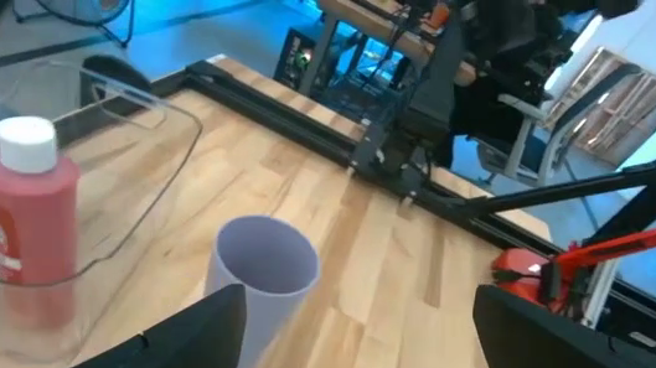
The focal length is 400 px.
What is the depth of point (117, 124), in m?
0.524
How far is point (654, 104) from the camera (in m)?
3.768
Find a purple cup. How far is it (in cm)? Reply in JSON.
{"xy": [264, 258], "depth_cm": 32.4}
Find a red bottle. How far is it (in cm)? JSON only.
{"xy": [27, 177], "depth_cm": 22.7}
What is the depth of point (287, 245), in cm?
31.7
